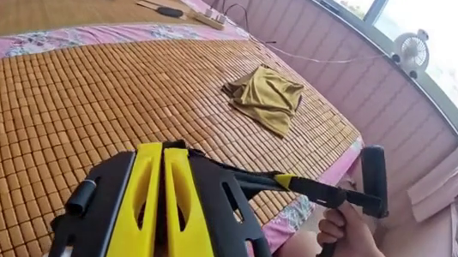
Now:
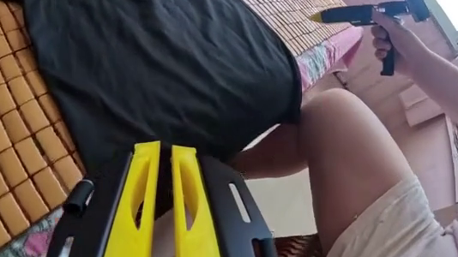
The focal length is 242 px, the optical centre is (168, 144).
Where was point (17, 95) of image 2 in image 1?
out of view
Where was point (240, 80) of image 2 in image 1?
hidden
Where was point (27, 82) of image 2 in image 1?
hidden
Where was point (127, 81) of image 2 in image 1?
out of view
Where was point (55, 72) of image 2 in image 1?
hidden
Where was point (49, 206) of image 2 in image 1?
out of view
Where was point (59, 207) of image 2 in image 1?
out of view
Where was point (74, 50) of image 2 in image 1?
hidden
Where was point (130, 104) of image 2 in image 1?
out of view
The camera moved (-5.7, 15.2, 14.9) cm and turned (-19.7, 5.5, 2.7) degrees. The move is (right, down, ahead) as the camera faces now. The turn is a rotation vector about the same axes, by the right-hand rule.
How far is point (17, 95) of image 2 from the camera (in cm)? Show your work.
In image 1: out of view, so can't triangulate
Estimated depth: about 24.0 cm
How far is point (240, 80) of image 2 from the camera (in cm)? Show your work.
In image 1: hidden, so can't triangulate
Estimated depth: about 35.9 cm
